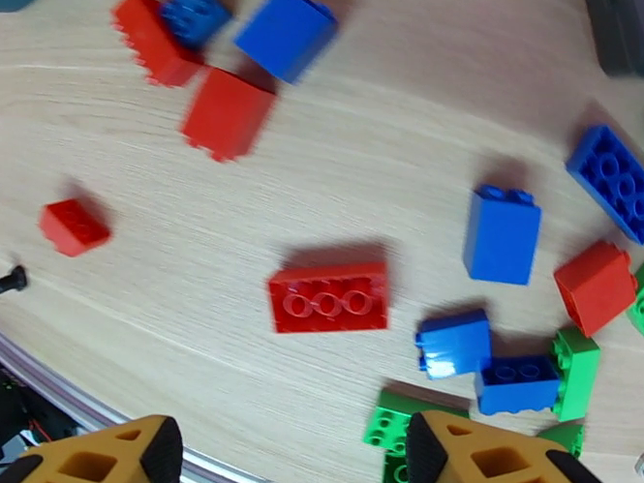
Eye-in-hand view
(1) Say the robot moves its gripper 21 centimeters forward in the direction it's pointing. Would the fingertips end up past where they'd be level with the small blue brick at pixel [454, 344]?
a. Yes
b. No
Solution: a
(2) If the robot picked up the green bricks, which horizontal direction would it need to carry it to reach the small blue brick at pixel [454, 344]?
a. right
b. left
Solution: b
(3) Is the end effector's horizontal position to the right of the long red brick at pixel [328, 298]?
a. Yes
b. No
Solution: b
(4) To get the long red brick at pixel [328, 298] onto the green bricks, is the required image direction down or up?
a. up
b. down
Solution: b
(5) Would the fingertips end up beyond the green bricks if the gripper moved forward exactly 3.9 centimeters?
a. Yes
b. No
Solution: b
